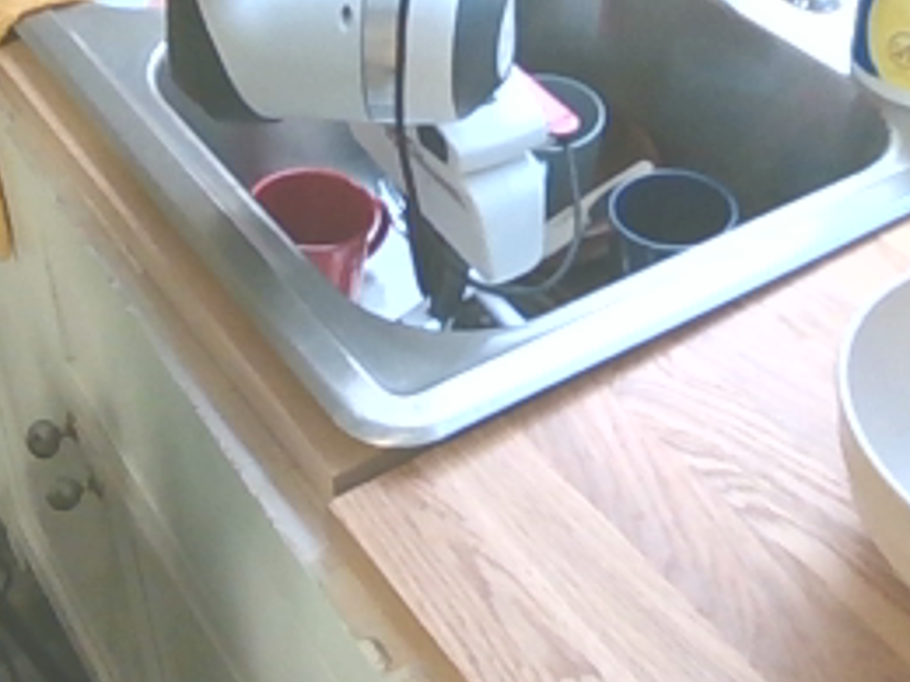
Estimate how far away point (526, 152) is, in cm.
79.2
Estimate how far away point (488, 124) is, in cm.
78.9
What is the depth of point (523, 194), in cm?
79.9
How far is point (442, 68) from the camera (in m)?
0.713
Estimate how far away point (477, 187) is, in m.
0.790
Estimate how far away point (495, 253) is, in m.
0.806
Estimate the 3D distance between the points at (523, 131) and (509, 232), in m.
0.061
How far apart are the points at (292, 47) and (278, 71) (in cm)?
1.8
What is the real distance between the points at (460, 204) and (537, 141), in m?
0.067
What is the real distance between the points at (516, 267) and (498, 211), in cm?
4.3
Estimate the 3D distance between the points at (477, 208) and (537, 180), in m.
0.041
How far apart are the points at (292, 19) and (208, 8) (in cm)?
4.9
